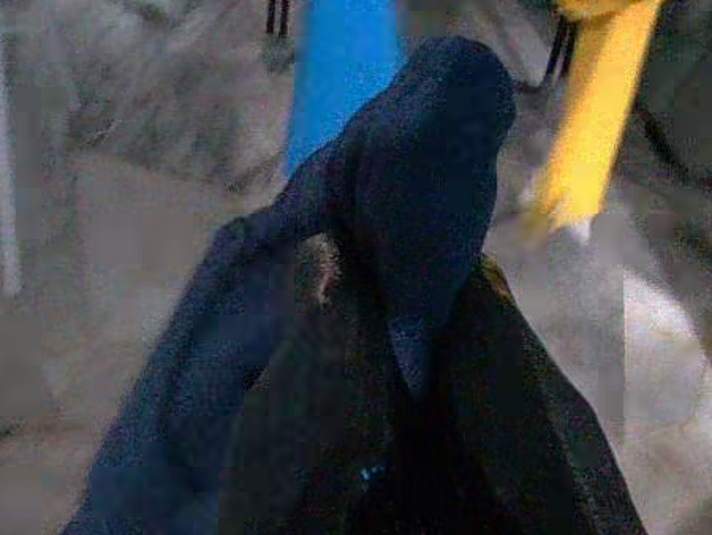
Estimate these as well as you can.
1. Of the surface at 76,325 and the surface at 298,284, which is a longer way from the camera?
The surface at 76,325.
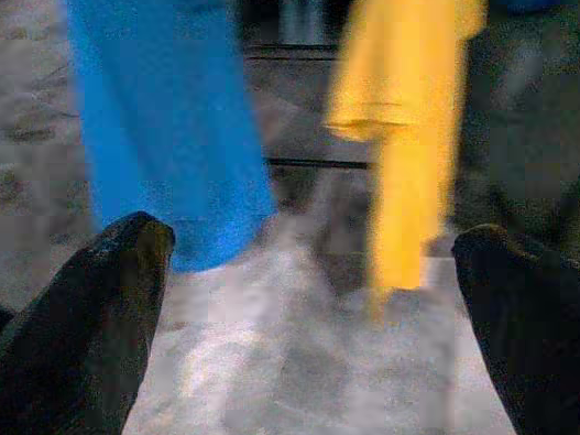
2. Of the surface at 390,430 and the surface at 304,234, which is a longer way from the camera?
The surface at 304,234.
